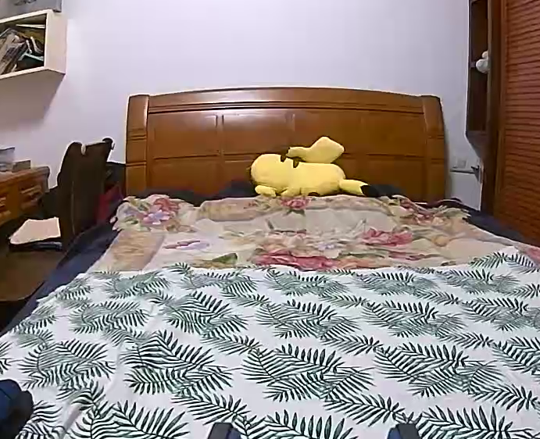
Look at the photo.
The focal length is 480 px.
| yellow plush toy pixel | (300, 173) |
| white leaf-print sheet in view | True. |
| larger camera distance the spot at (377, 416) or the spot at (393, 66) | The spot at (393, 66). |
